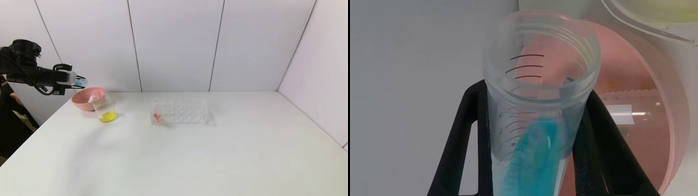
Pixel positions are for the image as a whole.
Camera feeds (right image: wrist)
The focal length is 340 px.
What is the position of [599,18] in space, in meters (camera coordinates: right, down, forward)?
(0.065, -0.070, 0.300)

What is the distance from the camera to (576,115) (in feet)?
0.35

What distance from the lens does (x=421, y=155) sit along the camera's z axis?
31.7 centimetres

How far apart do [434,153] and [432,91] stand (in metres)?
0.06

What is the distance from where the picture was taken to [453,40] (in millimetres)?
322

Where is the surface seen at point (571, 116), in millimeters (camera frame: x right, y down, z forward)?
(14, 6, 104)

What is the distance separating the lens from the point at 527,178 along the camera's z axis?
122 mm

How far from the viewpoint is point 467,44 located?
1.098ft

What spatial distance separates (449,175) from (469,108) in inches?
1.26

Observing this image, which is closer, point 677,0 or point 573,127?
point 573,127

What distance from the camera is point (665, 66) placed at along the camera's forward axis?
219 mm

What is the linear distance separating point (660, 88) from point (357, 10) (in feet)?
0.76

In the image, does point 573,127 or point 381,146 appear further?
point 381,146

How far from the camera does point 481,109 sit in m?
0.11

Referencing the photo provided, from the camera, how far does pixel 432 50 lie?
30.8 centimetres

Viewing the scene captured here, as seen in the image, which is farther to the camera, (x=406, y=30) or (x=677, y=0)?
(x=406, y=30)

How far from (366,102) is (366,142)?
3.6 centimetres
